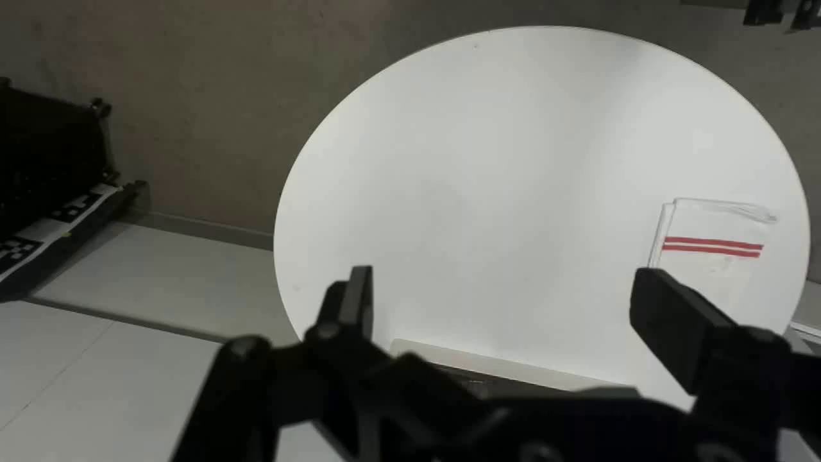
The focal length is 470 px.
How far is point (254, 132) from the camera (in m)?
2.093
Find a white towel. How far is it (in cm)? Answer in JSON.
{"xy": [714, 231], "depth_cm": 73.2}
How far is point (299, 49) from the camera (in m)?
1.863
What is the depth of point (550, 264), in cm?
82.3
